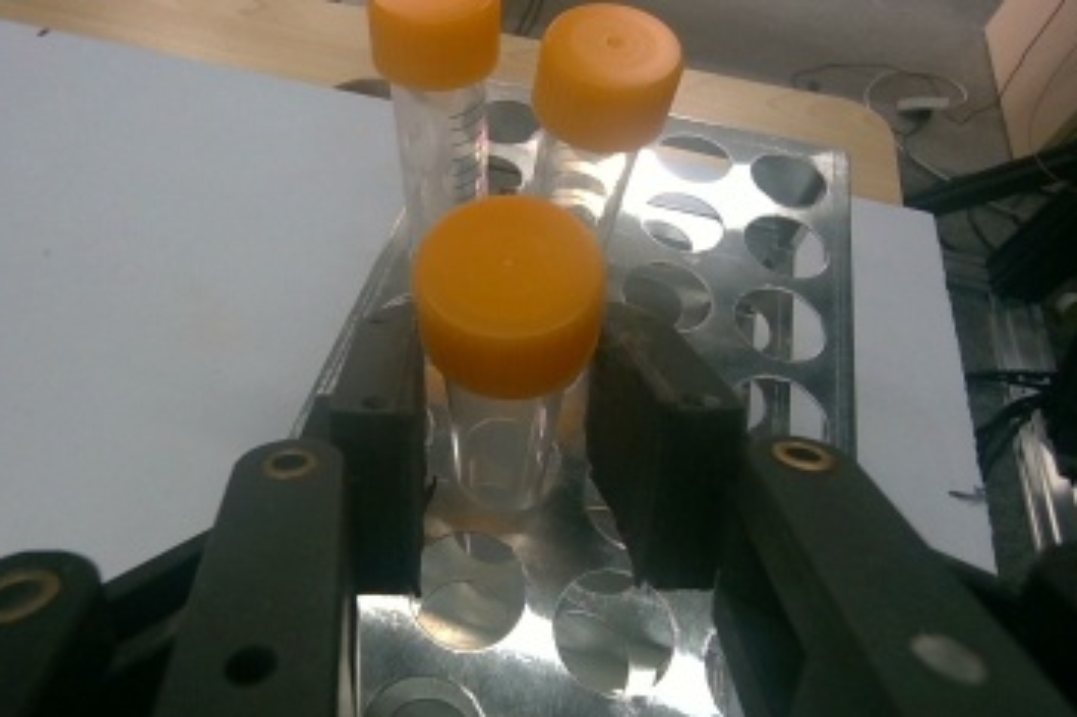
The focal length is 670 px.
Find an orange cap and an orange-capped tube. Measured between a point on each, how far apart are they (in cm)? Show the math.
Orange cap: at (507, 279), depth ≈ 6.1 cm
Orange-capped tube: at (434, 38), depth ≈ 9.9 cm
Difference across the image ≈ 4.2 cm
Depth difference = 9.9 - 6.1 = 3.8 cm
Straight-line distance = √(difference across the image² + depth difference²) = √(4.2² + 3.8²) = 5.7 cm
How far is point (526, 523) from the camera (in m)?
0.11
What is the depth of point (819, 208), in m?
0.16
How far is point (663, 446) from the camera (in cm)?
7.3
